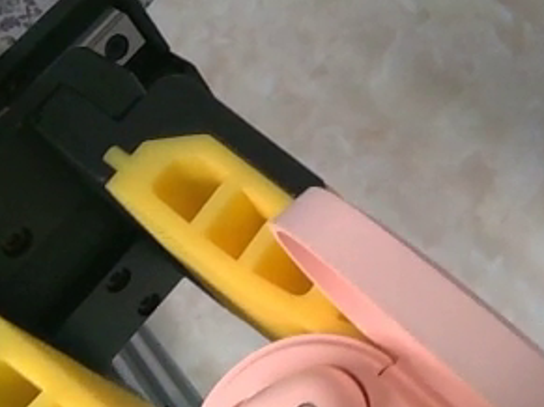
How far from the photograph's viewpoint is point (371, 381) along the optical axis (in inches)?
4.42

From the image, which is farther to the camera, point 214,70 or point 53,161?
point 214,70

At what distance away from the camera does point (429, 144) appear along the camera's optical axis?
1.405 feet

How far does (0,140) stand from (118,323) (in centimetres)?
5.7

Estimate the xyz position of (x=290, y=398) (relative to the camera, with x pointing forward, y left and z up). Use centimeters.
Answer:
(11.0, -0.3, -2.9)

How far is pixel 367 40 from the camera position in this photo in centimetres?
48.5

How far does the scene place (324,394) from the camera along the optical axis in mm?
108

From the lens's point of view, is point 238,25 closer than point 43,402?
No

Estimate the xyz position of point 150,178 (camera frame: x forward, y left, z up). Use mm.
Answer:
(133, 21, 4)

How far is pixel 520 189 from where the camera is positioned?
1.261 feet

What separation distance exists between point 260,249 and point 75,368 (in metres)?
0.038

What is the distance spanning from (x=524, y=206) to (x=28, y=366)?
12.25 inches

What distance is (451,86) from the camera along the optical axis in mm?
433

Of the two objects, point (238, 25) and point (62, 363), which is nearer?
point (62, 363)

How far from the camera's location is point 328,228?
0.320ft

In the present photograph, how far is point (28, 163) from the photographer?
0.148 metres

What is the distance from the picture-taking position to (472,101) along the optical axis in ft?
1.383

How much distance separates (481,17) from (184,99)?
1.134ft

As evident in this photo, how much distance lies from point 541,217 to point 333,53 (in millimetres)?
193

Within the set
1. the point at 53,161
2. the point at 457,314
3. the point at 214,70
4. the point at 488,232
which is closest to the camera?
the point at 457,314

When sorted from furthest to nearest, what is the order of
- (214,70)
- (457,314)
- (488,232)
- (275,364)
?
(214,70)
(488,232)
(275,364)
(457,314)

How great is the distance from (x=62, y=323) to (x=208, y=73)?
41.5 cm

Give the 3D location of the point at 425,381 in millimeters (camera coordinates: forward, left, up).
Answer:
(109, -23, -27)
